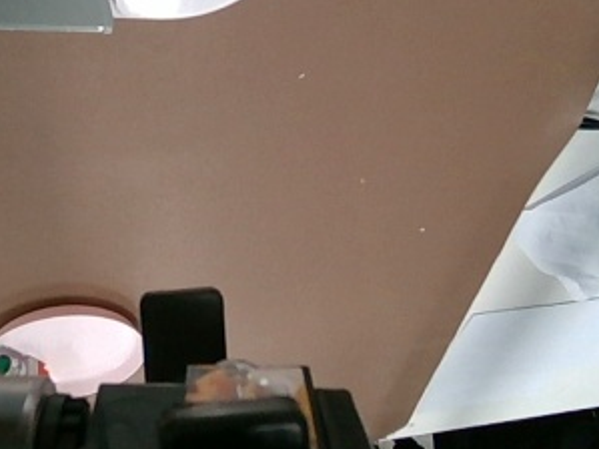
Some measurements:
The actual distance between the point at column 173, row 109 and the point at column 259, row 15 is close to 11 cm.
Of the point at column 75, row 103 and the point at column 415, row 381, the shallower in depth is the point at column 75, row 103.
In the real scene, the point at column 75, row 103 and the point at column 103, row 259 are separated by 21 cm, point to point.
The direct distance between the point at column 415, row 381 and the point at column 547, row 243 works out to 33 cm.
